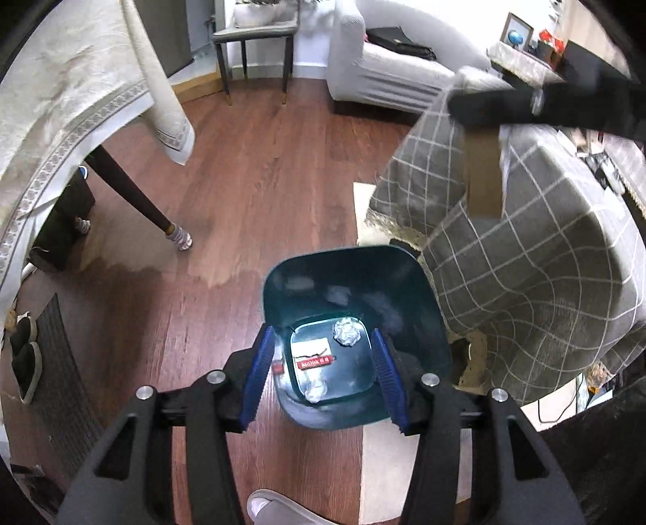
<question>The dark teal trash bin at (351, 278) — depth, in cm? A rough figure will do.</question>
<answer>It's 43 centimetres away.</answer>
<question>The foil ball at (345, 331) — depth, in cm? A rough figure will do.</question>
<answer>It's 55 centimetres away.</answer>
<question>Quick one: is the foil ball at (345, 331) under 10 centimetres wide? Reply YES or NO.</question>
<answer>YES</answer>
